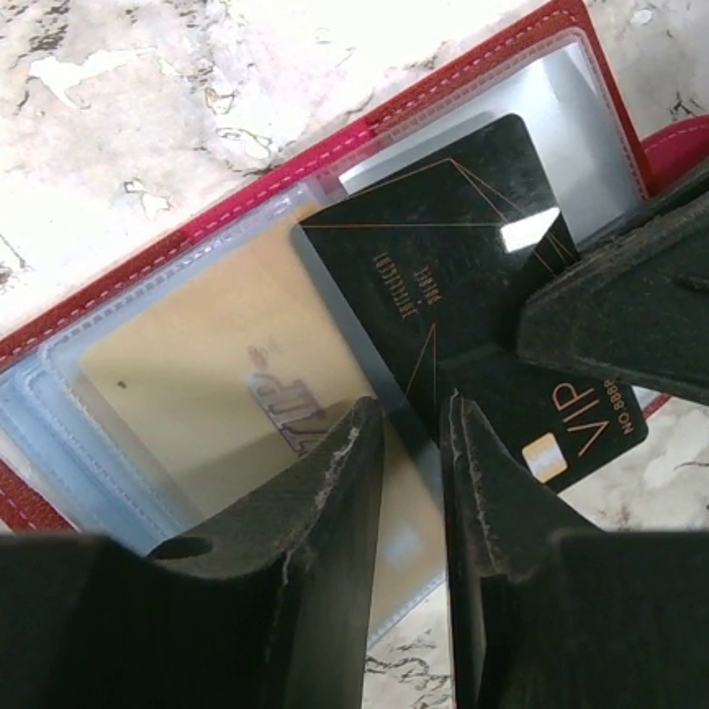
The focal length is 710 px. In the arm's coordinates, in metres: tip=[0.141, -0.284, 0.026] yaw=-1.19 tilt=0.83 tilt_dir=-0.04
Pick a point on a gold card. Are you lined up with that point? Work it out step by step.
Gold card: pixel (223, 380)
Where the gripper would land, going straight down: (404, 407)
Offset right in the picture ≈ -0.038 m
Offset up in the picture ≈ 0.009 m
Picture right, in the arm's axes = (cos(yaw), sin(yaw)) = (cos(-1.19), sin(-1.19)) = (0.372, -0.928)
Picture up, in the arm's axes = (-sin(yaw), cos(yaw)) = (0.928, 0.372)
Move = offset right × picture right + offset up × picture up = -0.038 × (0.372, -0.928) + 0.009 × (0.928, 0.372) = (-0.006, 0.039) m
Target = tip + move = (0.141, -0.284) + (-0.006, 0.039) = (0.135, -0.245) m
Distance to move = √((-0.006)² + 0.039²) = 0.039 m
Lined up (within 0.02 m)? 0.039 ≥ 0.02, so no
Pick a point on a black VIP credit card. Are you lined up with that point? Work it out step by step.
Black VIP credit card: pixel (439, 246)
Where the gripper would land, going straight down: (404, 407)
Offset right in the picture ≈ 0.007 m
Offset up in the picture ≈ 0.035 m
Picture right, in the arm's axes = (cos(yaw), sin(yaw)) = (cos(-1.19), sin(-1.19)) = (0.372, -0.928)
Picture up, in the arm's axes = (-sin(yaw), cos(yaw)) = (0.928, 0.372)
Move = offset right × picture right + offset up × picture up = 0.007 × (0.372, -0.928) + 0.035 × (0.928, 0.372) = (0.035, 0.007) m
Target = tip + move = (0.141, -0.284) + (0.035, 0.007) = (0.176, -0.277) m
Distance to move = √(0.035² + 0.007²) = 0.036 m
Lined up (within 0.02 m)? 0.036 ≥ 0.02, so no
